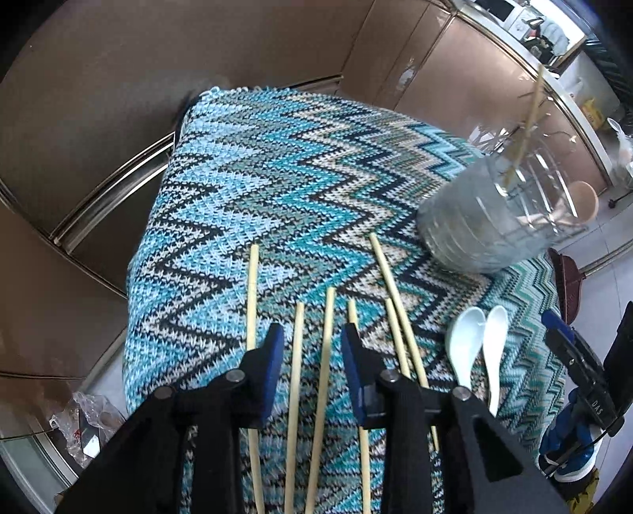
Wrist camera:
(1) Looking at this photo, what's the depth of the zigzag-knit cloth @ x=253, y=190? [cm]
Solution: approx. 18.2 cm
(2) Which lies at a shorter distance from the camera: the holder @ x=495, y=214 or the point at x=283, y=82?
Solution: the holder @ x=495, y=214
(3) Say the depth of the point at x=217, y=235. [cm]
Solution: approx. 16.1 cm
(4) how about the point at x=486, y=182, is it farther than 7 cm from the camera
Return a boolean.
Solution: true
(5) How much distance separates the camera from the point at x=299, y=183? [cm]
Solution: approx. 19.5 cm
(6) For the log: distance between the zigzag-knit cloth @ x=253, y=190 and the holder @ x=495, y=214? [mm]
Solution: approx. 182 mm
